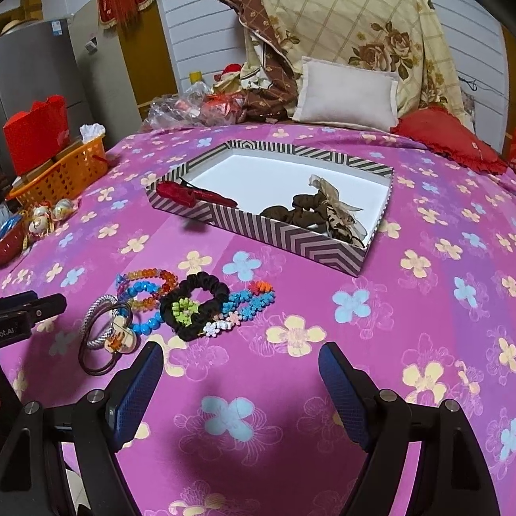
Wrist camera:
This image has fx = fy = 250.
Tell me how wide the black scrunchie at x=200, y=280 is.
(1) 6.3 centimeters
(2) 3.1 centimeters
(1) 6.3 centimeters
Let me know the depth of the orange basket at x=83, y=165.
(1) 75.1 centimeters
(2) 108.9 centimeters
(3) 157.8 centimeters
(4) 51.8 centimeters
(4) 51.8 centimeters
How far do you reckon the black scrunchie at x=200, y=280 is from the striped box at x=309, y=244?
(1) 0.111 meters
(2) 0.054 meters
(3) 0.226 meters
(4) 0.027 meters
(1) 0.111 meters
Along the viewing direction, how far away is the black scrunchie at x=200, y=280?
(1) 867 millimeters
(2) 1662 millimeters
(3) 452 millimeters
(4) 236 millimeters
(4) 236 millimeters
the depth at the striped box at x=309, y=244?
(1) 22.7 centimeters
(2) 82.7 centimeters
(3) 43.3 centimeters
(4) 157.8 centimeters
(1) 22.7 centimeters
